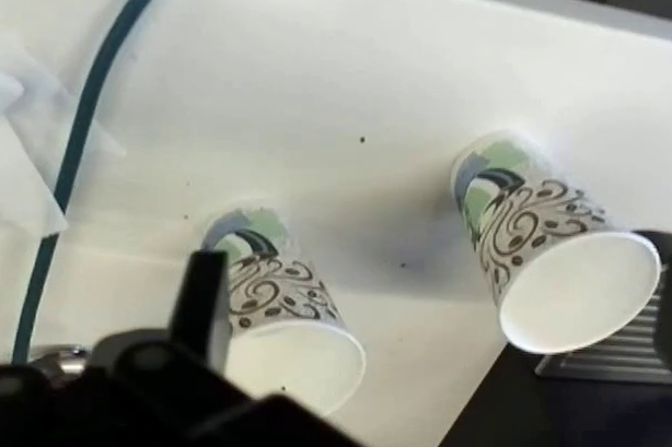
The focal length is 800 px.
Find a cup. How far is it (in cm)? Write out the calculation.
Position in the image: (569, 267)
Edges: (452, 187), (622, 326)
Size in pixels = √((622 - 452)² + (326 - 187)²) = 220 px
True size ≈ 12.4 cm
Distance from the camera = focal length × true size / size in pixels = 800 × 12.4 / 220 = 45.1 cm
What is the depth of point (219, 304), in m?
0.138
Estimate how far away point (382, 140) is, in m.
0.467
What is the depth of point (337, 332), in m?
0.412
